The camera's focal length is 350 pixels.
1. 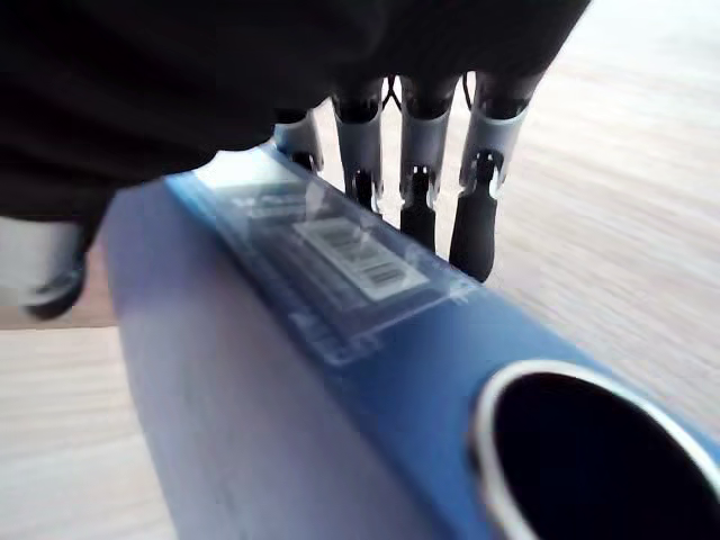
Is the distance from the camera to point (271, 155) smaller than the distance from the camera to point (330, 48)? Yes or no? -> no
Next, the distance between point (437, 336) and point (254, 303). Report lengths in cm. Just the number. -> 4.0
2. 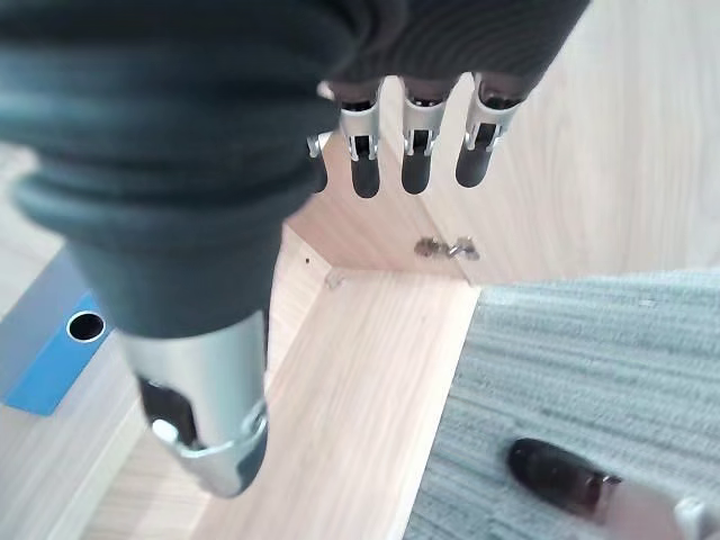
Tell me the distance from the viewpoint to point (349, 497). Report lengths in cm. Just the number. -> 52.1
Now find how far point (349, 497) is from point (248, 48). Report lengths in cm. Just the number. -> 58.4
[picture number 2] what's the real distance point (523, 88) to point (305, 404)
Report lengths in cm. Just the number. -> 58.1
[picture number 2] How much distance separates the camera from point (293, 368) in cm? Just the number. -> 67.2
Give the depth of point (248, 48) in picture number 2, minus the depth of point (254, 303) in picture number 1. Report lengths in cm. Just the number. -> -3.3
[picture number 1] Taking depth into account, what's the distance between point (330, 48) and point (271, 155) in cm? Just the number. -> 8.9
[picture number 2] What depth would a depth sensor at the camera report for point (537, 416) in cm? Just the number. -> 54.3
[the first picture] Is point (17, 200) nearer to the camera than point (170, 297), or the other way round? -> point (17, 200)
